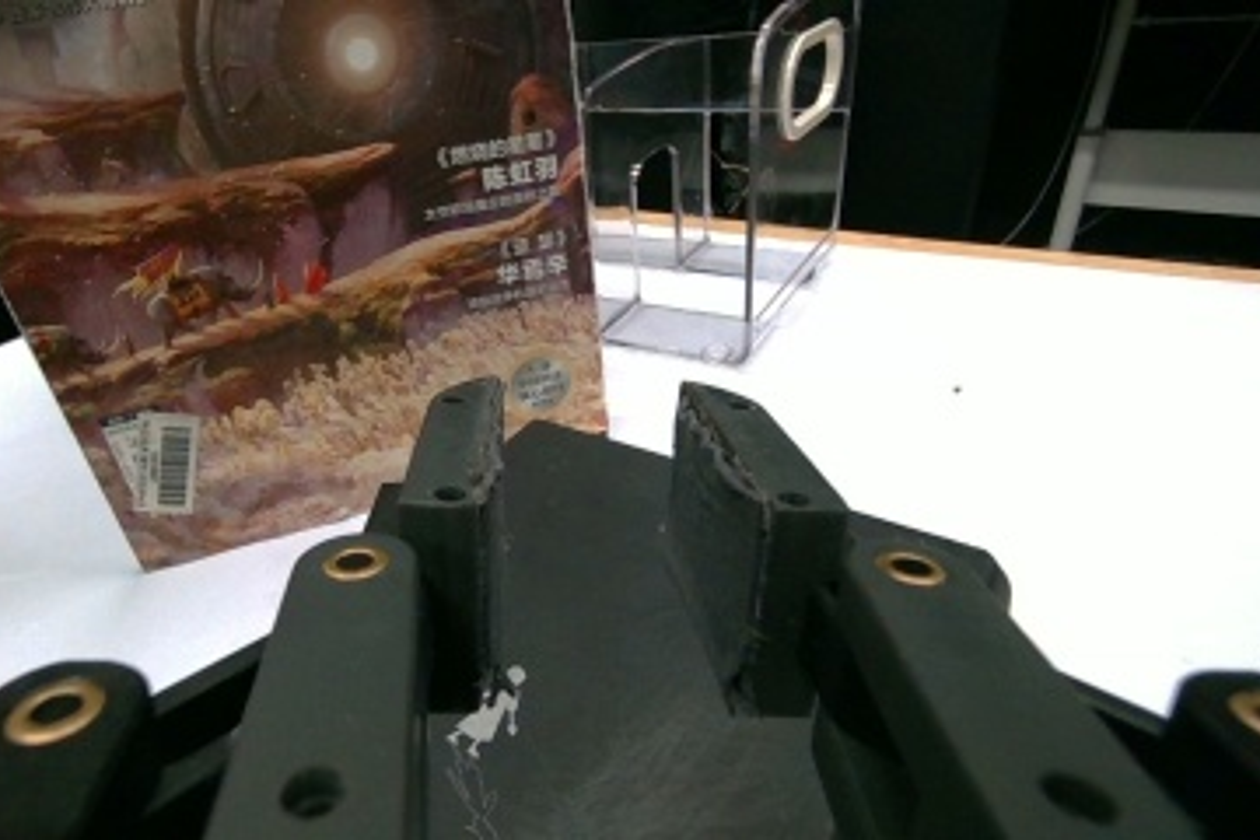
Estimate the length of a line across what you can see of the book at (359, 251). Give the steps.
Actual size ≈ 18.5 cm
Endpoints: (2, 284), (584, 231)
Size in pixels = sqrt((584 - 2)^2 + (284 - 231)^2) = 584 px
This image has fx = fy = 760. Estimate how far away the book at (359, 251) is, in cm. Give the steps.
Depth = focal length * actual size / size in pixels = 760 * 18.5 / 584 = 24.1 cm
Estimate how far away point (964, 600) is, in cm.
6.5
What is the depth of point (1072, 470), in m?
0.266
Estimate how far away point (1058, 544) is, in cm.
23.8
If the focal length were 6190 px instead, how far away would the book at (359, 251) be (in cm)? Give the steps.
Depth = focal length * actual size / size in pixels = 6190 * 18.5 / 584 = 196.1 cm
